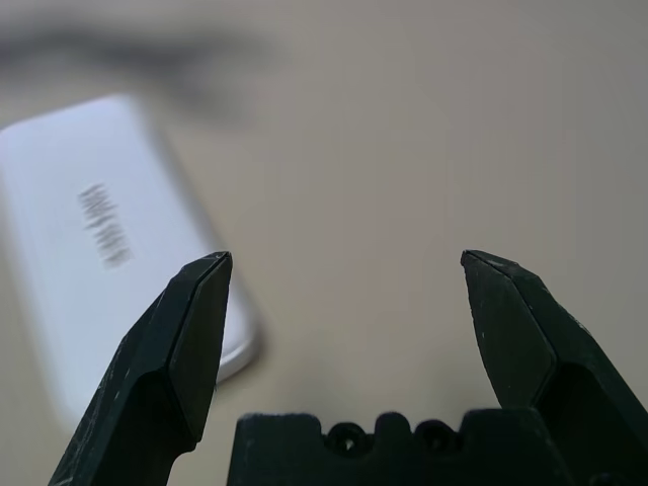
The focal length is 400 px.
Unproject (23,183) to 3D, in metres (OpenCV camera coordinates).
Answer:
(-0.181, -0.036, 0.244)

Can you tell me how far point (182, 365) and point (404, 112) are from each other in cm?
27.5

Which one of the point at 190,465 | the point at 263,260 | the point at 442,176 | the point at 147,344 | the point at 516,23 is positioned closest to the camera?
the point at 147,344

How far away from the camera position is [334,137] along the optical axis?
0.287 m

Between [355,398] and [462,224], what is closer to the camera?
[355,398]

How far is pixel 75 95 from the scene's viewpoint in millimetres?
286

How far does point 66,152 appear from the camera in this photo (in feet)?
0.845

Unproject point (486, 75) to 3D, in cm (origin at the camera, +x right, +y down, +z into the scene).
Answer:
(14.6, -14.4, 34.0)

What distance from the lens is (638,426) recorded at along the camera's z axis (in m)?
0.063

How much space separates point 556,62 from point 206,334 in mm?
406

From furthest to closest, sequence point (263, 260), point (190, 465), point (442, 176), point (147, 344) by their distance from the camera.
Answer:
point (442, 176), point (263, 260), point (190, 465), point (147, 344)

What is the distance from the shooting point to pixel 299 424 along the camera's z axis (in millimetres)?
61

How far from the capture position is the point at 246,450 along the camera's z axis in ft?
0.188

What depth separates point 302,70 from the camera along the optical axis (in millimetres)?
322

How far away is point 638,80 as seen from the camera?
0.357 metres

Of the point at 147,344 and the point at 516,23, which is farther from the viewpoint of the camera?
the point at 516,23

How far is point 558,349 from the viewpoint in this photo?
0.249 feet

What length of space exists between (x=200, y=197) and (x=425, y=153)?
0.160 m

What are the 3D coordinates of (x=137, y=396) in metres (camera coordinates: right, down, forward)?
(-0.032, 0.028, 0.071)

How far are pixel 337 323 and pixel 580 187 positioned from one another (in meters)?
0.207

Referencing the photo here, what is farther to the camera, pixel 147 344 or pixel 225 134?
pixel 225 134

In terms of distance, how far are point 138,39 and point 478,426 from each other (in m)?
0.370

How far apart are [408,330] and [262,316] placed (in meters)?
0.080
